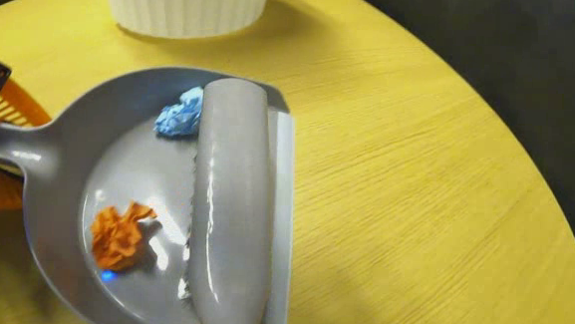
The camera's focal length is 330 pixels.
The camera sees the desktop at 438,237 at a depth of 26.2 centimetres.
The nearer to the camera, of the grey broom at 229,187 and point 321,158, is the grey broom at 229,187.
A string stretched from point 341,86 to the grey broom at 229,187 would measure 25.8 centimetres.
Relative to the camera, point 429,54 sits at a depth of 43.9 centimetres.
